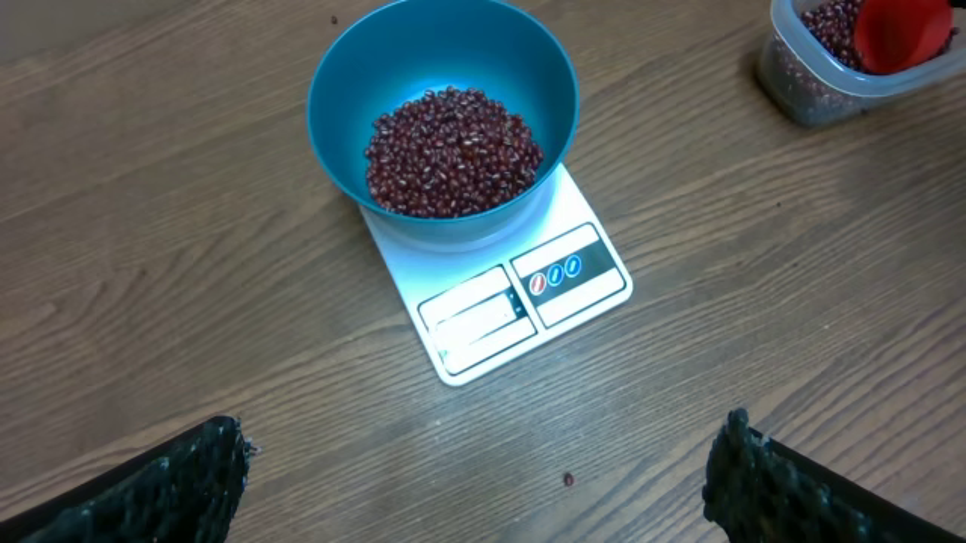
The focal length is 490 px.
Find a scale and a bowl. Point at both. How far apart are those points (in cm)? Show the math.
Scale: pixel (504, 288), depth ≈ 34.8 cm
Bowl: pixel (424, 46), depth ≈ 35.3 cm
Difference in the image plane ≈ 18.4 cm
Depth difference = 35.3 - 34.8 = 0.5 cm
Total distance = sqrt(difference in the image plane^2 + depth difference^2) = sqrt(18.4^2 + 0.5^2) = 18.4 cm
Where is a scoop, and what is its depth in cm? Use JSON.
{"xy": [903, 27], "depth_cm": 35.9}
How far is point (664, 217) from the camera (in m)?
0.384
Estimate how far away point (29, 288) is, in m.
0.377
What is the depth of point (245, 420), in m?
0.341
